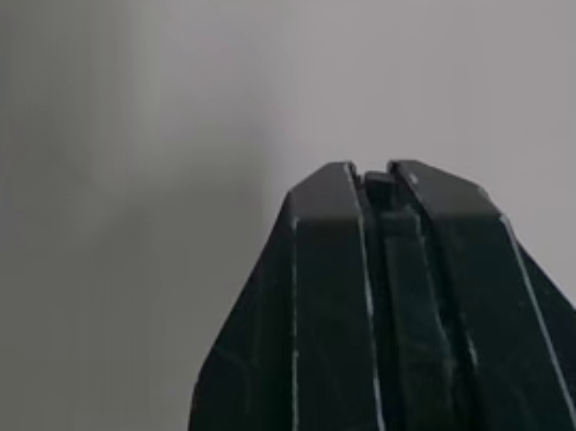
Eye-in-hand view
- the surface at x=229, y=101 depth estimate: 14.0 cm.
- the surface at x=1, y=148 depth estimate: 11.9 cm.
- the surface at x=152, y=120 depth estimate: 13.3 cm.
- the surface at x=340, y=186 depth estimate: 7.9 cm.
- the surface at x=156, y=197 depth estimate: 12.8 cm.
- the surface at x=45, y=84 depth estimate: 12.7 cm.
- the surface at x=363, y=182 distance to camera: 8.3 cm.
